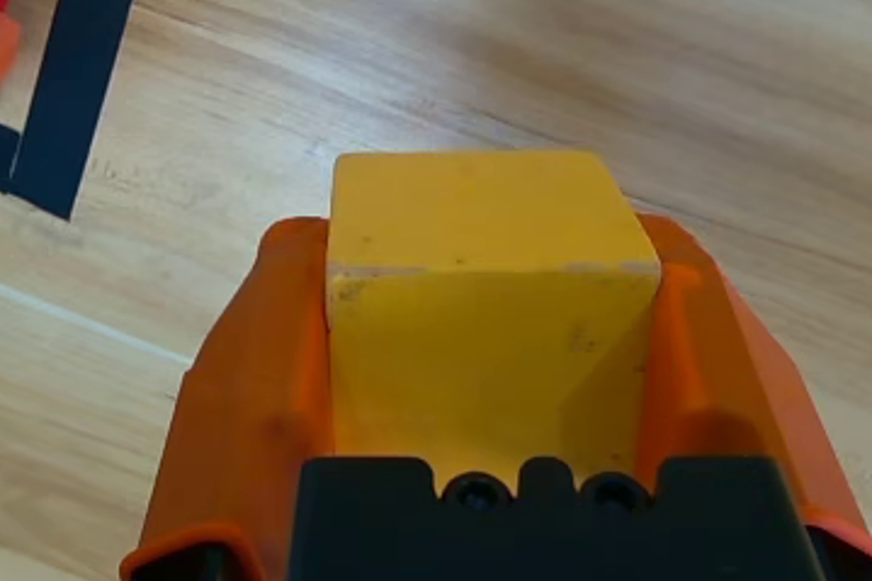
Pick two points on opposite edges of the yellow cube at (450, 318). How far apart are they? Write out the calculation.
Actual span ≈ 4.2 cm
Endpoints: (329, 321), (649, 315)
Span in the image = √((649 − 329)² + (321 − 315)²) = 320 px
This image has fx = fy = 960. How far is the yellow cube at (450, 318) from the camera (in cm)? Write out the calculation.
Depth = focal length × actual span ÷ span in the image = 960 × 4.2 ÷ 320 = 12.6 cm
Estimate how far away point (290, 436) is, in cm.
10.1
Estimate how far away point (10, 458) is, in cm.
30.2
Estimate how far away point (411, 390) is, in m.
0.128
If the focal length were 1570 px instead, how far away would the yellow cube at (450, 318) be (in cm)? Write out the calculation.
Depth = focal length × actual span ÷ span in the image = 1570 × 4.2 ÷ 320 = 20.6 cm
